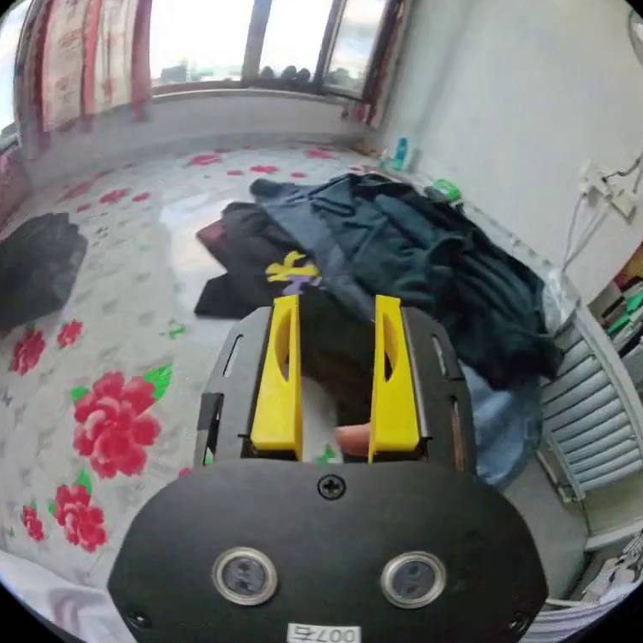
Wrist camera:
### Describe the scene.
A black gripper with yellow jaws is held over a wide, pale surface printed with red flowers. Dark clothes are piled in the middle, with another dark item lying off to the left. Behind them are windows with patterned curtains, and a white wall with an outlet is on the right.

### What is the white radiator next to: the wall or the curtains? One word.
Wall

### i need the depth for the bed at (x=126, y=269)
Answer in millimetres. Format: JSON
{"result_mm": 617}

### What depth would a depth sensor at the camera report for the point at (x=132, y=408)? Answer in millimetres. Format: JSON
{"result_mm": 416}

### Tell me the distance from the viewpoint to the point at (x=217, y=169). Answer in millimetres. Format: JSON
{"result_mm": 1089}

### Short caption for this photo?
Gripper above clothes on a floral surface

